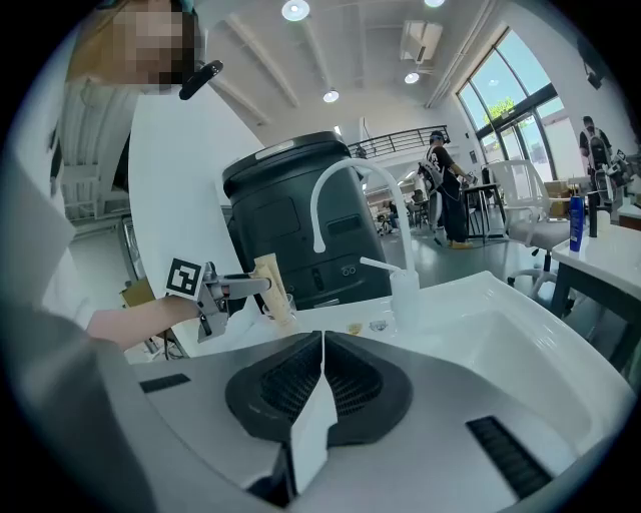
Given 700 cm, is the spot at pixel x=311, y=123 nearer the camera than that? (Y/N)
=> Y
